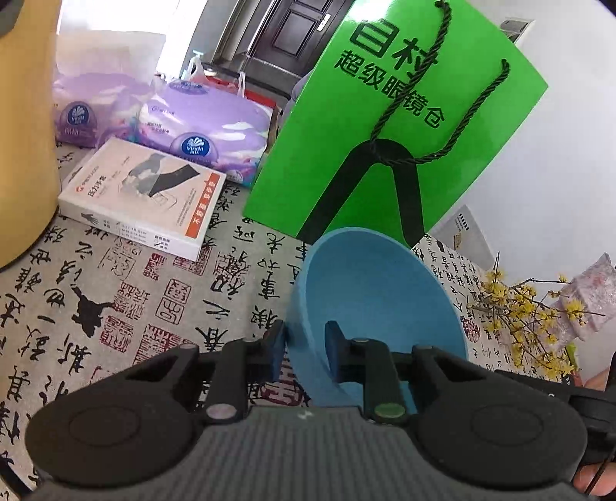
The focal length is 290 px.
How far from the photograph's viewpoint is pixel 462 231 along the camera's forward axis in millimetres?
1319

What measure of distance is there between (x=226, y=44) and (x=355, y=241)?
3739 mm

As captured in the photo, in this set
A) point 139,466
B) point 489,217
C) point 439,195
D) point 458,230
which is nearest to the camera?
point 139,466

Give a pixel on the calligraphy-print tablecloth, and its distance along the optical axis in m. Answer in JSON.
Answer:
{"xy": [115, 300], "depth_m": 0.166}

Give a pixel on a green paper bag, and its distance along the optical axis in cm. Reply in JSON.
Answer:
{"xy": [385, 127], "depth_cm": 21.1}

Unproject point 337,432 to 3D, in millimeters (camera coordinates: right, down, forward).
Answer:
(6, 37, 52)

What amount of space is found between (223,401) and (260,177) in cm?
22.0

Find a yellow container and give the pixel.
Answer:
(22, 135)

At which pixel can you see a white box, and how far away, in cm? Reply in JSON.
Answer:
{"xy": [142, 196], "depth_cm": 20.5}

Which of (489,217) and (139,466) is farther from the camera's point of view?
(489,217)

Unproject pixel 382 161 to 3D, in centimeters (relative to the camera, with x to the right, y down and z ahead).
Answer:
(6.5, -8.1, 23.1)

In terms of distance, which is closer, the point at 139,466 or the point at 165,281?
the point at 139,466

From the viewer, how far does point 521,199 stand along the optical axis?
102.8 centimetres

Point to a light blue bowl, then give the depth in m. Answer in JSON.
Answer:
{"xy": [369, 297], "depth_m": 0.229}

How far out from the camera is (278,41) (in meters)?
3.414

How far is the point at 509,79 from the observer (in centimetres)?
16.0

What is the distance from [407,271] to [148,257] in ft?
0.687

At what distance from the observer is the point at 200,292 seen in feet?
0.675

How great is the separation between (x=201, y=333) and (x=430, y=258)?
350 millimetres

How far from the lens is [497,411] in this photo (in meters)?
0.050

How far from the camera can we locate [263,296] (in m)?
0.232

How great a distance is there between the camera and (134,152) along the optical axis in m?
0.226
